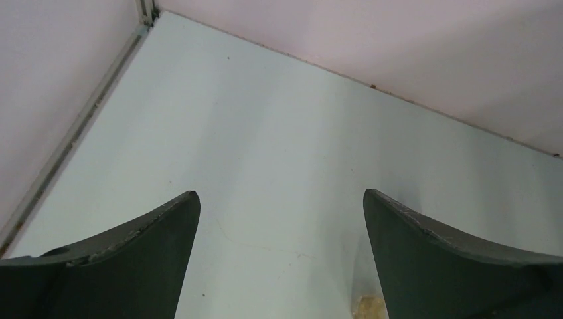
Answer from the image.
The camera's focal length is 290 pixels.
depth to the spot at (344, 42): 574 millimetres
depth to the spot at (64, 92): 425 millimetres
depth to the spot at (360, 278): 460 millimetres
depth to the spot at (315, 92): 595 millimetres
depth to the spot at (273, 65): 594 millimetres
depth to the spot at (336, 121): 579 millimetres
